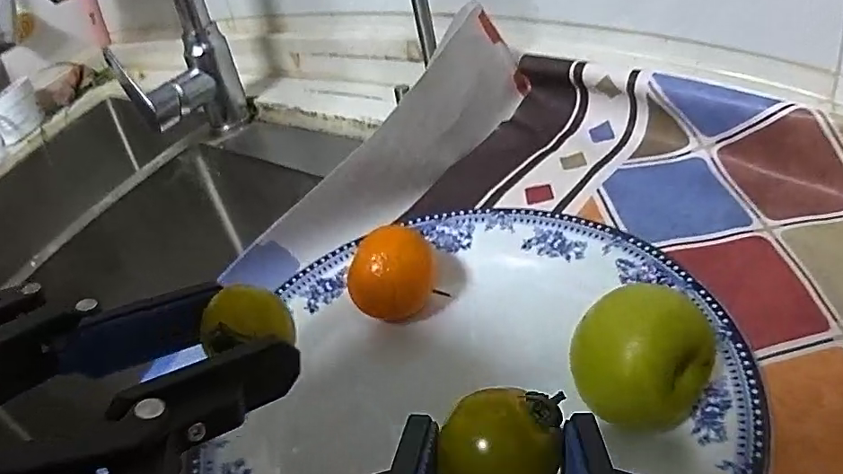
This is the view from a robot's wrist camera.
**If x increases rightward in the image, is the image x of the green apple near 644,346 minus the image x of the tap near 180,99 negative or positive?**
Positive.

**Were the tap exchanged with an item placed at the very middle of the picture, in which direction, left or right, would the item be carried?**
Left.

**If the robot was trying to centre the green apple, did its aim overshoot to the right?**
No.

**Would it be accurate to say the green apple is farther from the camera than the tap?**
No.

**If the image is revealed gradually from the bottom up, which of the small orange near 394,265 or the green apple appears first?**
The green apple.

